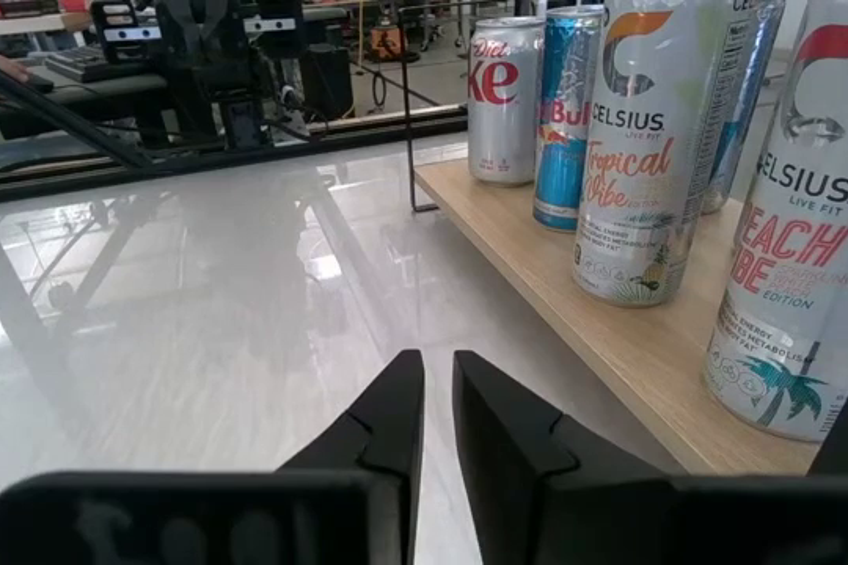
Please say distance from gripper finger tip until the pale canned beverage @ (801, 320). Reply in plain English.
The pale canned beverage @ (801, 320) lies roughly 13.8 centimeters from the fingertips.
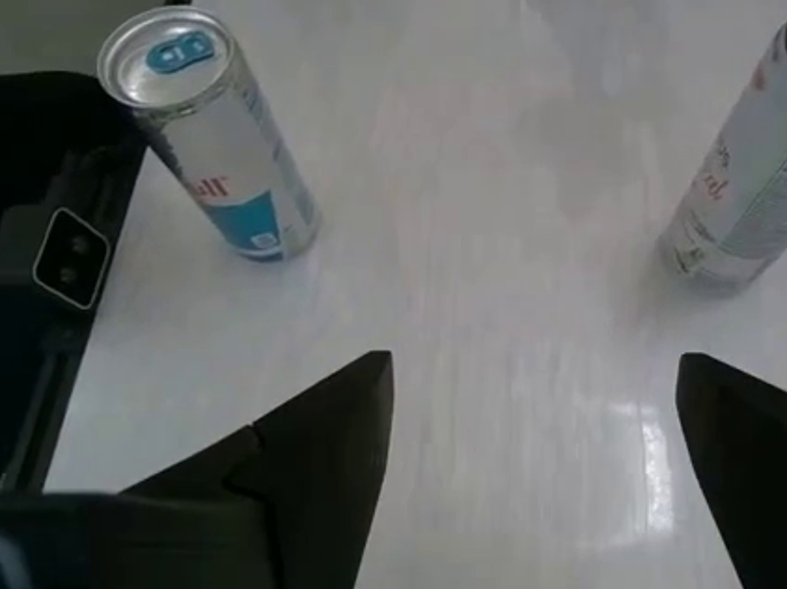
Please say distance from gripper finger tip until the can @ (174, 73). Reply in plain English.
The can @ (174, 73) lies roughly 20.4 centimeters from the fingertips.
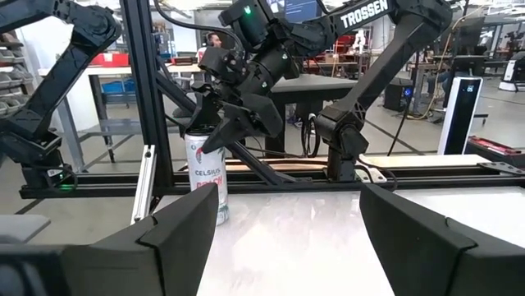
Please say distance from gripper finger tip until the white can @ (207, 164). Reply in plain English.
The white can @ (207, 164) lies roughly 30.7 centimeters from the fingertips.
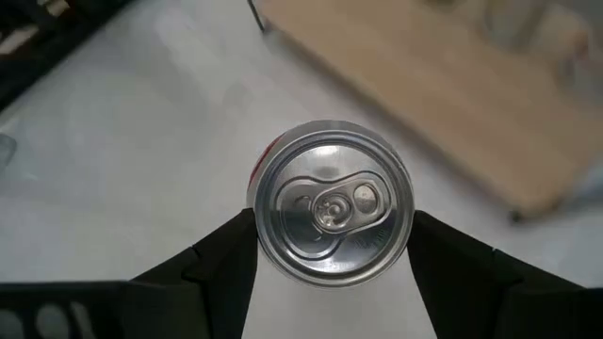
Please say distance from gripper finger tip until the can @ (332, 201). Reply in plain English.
The can @ (332, 201) lies roughly 0.9 centimeters from the fingertips.
